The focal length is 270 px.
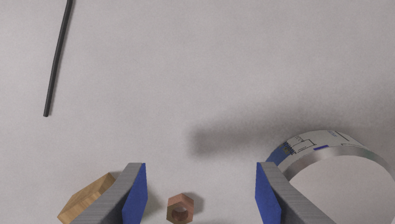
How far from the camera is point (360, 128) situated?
0.190 meters

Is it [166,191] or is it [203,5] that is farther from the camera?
[166,191]

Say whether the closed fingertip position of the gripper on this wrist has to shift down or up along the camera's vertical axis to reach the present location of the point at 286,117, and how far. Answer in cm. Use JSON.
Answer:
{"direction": "up", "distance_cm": 3.5}

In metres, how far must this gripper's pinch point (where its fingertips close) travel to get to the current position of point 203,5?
0.104

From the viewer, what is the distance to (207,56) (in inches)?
6.80

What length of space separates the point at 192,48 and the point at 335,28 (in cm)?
9.1

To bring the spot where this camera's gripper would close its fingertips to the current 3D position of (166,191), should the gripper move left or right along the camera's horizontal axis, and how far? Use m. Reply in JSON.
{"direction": "left", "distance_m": 0.025}

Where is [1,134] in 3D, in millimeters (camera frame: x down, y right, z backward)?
(16, -135, -185)

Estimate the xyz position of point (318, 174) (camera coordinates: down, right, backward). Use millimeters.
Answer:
(37, 72, -160)

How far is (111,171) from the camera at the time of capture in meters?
0.196

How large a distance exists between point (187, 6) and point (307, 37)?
7.8cm

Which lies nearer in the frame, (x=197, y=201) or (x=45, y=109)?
(x=45, y=109)

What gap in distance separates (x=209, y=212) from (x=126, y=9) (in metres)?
0.156

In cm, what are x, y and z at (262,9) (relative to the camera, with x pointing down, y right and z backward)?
(-6.2, 4.0, -16.5)

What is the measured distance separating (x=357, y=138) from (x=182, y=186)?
0.131m

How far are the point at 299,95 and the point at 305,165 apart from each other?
4.9 cm

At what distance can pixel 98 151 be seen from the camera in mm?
191

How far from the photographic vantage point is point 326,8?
6.52 inches

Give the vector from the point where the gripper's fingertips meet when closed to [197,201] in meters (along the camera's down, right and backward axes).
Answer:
(0.030, -0.002, -0.054)

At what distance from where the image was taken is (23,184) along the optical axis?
19.7 cm

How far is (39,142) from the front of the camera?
0.188 metres

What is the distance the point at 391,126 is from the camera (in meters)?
0.190

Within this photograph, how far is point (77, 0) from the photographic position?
0.161 meters

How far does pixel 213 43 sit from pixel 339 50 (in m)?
0.082
